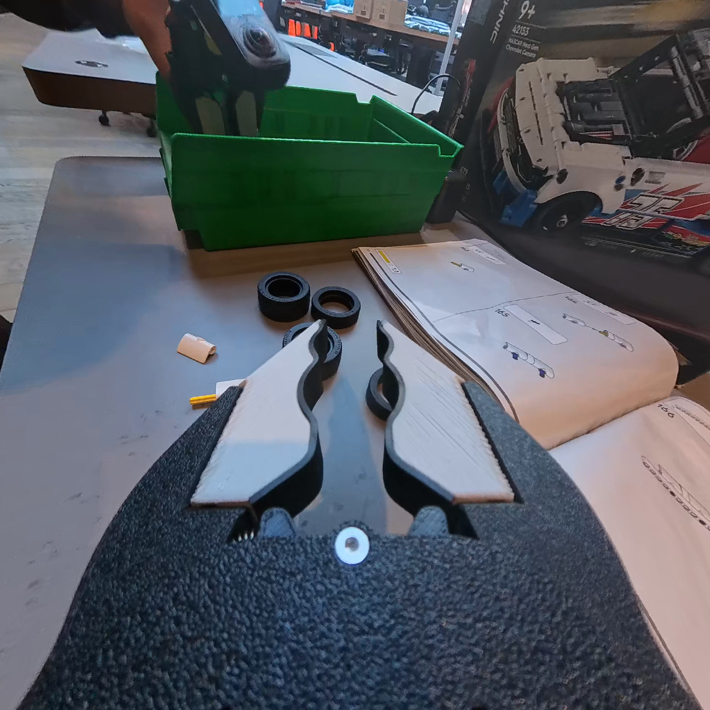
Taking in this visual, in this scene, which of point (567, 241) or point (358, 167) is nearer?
point (358, 167)

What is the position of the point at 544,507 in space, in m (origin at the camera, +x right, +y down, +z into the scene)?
(0.039, 0.032, 0.062)

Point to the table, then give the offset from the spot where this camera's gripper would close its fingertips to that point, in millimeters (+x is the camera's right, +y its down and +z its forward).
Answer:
(96,307), offset (-202, -23, 81)

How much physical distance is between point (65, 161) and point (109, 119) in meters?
3.09

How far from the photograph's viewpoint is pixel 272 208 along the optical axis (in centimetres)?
29.0

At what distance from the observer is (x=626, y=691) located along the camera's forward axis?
0.04 m

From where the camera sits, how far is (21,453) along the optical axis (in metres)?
0.16

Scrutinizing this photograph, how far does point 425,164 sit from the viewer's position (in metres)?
0.32

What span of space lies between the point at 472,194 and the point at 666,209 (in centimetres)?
22.8

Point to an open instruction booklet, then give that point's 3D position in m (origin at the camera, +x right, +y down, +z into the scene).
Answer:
(499, 326), at (0.119, -0.023, 0.245)

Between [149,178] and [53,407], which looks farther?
[149,178]

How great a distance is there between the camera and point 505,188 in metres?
0.39

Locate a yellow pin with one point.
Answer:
[203, 399]

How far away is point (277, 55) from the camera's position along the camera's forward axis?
0.745 feet

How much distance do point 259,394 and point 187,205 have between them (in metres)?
0.25

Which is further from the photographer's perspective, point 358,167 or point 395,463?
point 358,167

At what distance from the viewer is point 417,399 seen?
8.9 centimetres

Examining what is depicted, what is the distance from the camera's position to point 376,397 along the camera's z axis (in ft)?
0.66

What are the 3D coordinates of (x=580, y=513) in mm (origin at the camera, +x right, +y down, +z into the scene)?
(46, 32, 61)

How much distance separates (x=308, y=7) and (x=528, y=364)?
430.8cm

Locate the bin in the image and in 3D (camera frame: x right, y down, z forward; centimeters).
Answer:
[307, 184], at (-4.5, -16.2, 28.4)
